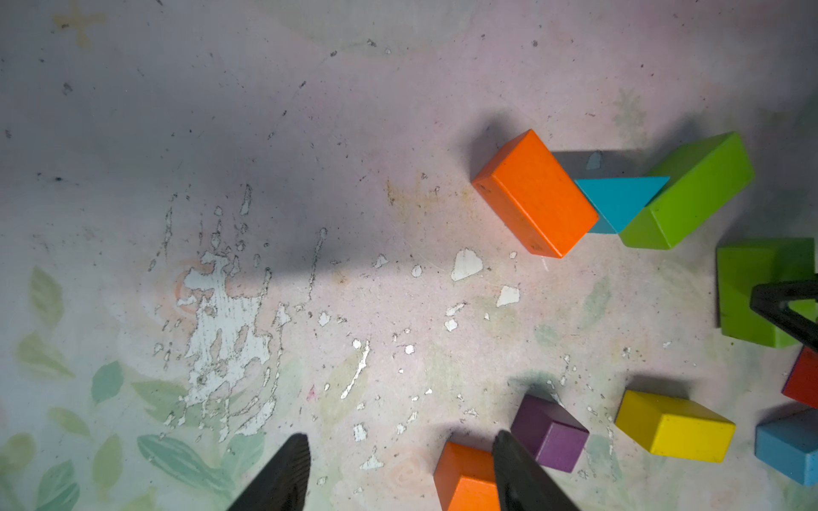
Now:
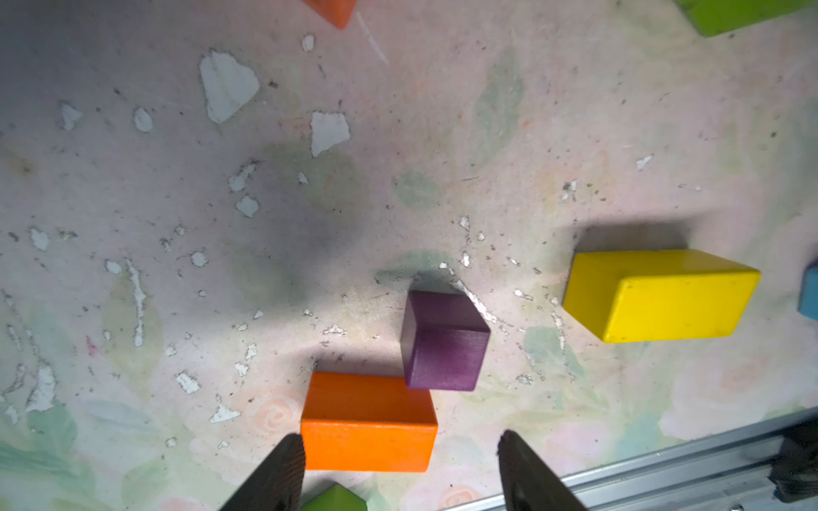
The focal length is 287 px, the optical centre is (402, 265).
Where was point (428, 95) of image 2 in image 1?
[563, 289]
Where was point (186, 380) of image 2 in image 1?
[360, 430]
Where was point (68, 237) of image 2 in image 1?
[341, 321]
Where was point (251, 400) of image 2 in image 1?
[396, 455]
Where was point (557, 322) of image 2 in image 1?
[610, 434]
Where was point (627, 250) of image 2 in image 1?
[655, 393]
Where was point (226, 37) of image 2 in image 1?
[476, 244]
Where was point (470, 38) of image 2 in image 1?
[589, 268]
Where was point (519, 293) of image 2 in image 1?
[590, 409]
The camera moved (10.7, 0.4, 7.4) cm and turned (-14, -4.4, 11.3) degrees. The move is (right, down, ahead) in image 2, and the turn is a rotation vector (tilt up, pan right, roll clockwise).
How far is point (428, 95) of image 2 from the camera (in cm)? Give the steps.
Match in image 1: (563, 289)
Lens distortion: small, but non-square pixels can throw off triangulation
Depth by eye ~ 10.2 cm
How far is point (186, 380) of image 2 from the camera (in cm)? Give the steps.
Match in image 1: (360, 430)
Lens distortion: small, but non-square pixels can throw off triangulation
Depth by eye ~ 13.8 cm
